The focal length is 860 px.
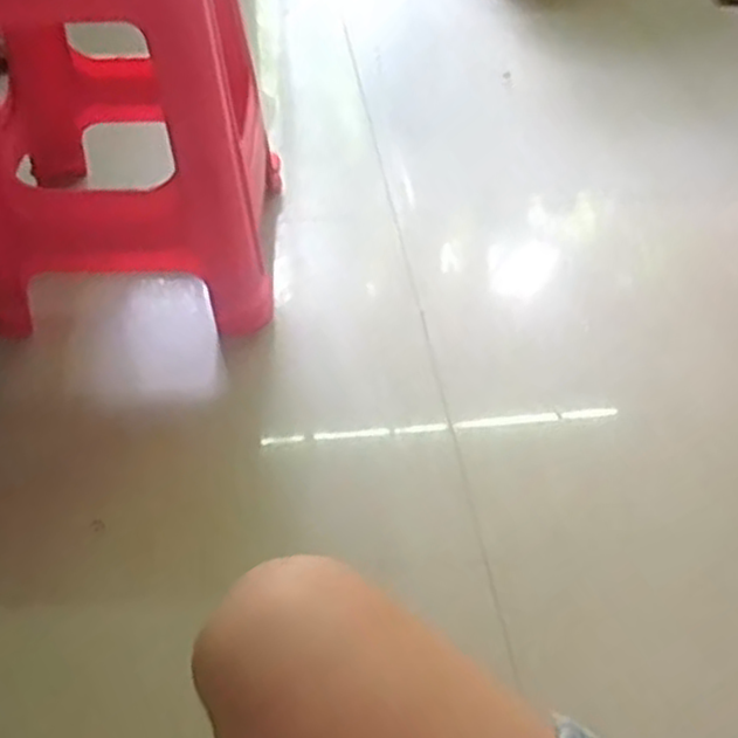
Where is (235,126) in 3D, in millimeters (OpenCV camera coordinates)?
(-161, -290, 1030)

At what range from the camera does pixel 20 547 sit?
90.2cm

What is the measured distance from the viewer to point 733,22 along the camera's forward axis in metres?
1.904

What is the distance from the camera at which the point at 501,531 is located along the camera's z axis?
0.941m

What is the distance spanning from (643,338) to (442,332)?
271 mm

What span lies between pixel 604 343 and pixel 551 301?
0.096 meters

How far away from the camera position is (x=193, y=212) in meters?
1.062

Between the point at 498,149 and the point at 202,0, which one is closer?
the point at 202,0

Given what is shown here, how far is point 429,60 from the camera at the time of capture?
1649 millimetres

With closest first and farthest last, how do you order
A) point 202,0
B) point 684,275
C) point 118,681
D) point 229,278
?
point 118,681, point 202,0, point 229,278, point 684,275

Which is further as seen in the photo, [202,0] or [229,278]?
[229,278]

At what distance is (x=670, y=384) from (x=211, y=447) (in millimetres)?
595

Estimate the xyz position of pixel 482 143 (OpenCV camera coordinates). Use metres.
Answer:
(0.211, -0.424, 1.639)

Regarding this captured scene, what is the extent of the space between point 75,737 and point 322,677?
509mm

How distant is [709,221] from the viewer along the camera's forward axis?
54.17 inches

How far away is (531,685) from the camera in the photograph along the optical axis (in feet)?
2.702

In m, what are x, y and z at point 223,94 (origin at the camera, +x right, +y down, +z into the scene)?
(-0.170, -0.321, 1.002)

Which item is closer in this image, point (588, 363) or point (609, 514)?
point (609, 514)

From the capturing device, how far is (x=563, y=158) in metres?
1.604

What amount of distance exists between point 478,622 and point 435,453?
0.201m

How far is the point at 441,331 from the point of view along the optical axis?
1.191 meters

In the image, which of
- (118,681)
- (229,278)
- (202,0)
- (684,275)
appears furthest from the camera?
(684,275)

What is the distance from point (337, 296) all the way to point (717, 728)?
28.72 inches
